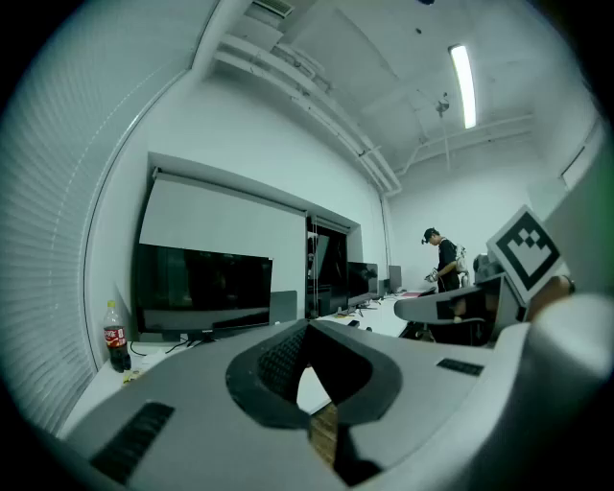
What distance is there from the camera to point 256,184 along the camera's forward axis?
3.397 feet

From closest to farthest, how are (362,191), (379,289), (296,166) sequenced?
(296,166)
(379,289)
(362,191)

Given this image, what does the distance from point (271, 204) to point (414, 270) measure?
2723 mm

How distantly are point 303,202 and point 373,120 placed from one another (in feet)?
7.086

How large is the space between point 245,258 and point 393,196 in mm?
3330

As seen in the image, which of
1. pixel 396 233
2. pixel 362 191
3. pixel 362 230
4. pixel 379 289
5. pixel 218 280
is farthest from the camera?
pixel 396 233

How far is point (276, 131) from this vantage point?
120.4cm

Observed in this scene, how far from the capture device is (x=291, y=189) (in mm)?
1209

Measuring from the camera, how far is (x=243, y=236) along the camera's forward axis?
1.034 metres

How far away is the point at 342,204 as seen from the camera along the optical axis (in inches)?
67.55

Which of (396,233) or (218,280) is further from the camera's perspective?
(396,233)

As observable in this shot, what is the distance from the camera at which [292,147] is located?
130.8cm

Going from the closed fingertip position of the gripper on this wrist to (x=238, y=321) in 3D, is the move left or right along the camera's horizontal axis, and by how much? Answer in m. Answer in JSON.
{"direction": "left", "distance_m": 0.346}

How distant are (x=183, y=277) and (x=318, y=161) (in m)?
1.695

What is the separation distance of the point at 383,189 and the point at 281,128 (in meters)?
2.443

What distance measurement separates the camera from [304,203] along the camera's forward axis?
136.5 cm

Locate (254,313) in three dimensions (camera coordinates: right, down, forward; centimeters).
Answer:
(-26.9, 34.3, 69.0)

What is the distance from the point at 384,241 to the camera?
8.364 feet

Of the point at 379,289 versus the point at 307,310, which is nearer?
the point at 307,310

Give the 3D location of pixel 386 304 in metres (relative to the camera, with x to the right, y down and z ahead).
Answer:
(0.909, 0.658, 1.475)

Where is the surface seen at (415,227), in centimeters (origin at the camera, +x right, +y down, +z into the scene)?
(213.3, -37.9, 243.0)

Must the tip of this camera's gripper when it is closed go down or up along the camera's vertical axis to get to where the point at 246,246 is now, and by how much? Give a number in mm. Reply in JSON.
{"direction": "up", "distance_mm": 55}

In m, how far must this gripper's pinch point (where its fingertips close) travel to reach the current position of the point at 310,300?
1.499

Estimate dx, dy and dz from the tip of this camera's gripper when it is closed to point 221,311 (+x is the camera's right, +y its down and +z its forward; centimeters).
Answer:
(-40.9, 24.8, 48.1)

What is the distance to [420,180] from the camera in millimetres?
2407

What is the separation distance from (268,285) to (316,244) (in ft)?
3.500
